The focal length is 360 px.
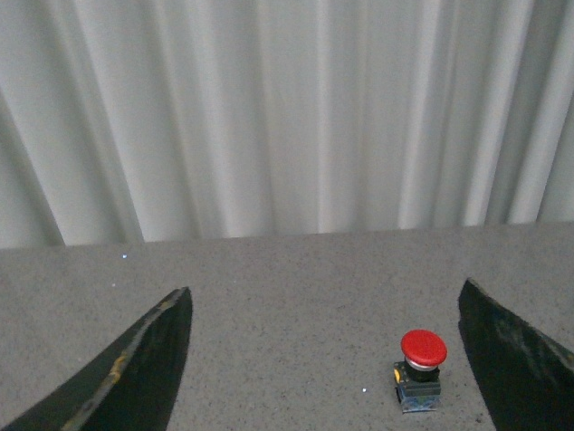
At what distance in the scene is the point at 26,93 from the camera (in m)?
0.541

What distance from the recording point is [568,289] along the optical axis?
0.476 metres

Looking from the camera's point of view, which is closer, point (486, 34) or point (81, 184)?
point (486, 34)

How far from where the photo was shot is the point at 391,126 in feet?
1.884

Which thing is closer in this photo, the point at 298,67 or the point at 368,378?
the point at 368,378

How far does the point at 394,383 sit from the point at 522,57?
48.5 cm

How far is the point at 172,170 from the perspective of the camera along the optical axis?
617mm

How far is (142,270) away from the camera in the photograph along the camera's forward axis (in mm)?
590

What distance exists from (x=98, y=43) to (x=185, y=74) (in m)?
0.121

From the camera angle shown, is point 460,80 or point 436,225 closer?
point 460,80

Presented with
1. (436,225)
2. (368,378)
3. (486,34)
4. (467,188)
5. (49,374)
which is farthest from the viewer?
(436,225)

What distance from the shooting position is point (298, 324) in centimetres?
45.5

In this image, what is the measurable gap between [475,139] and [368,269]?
0.269m

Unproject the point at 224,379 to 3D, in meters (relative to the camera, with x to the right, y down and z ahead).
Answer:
(-0.067, 0.178, 0.388)

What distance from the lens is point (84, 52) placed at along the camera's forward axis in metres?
0.531

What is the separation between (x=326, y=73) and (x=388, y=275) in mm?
311

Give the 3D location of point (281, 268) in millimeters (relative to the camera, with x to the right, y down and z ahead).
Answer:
(-9, 83, 568)

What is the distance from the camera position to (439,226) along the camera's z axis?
650 millimetres

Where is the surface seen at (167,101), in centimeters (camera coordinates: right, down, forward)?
(-19.0, -18.0, 57.1)

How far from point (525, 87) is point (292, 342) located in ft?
1.650

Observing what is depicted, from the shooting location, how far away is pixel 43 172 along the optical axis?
59.9 centimetres

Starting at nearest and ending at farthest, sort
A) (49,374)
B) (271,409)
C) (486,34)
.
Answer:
1. (271,409)
2. (49,374)
3. (486,34)

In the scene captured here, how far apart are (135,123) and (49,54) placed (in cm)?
15.1
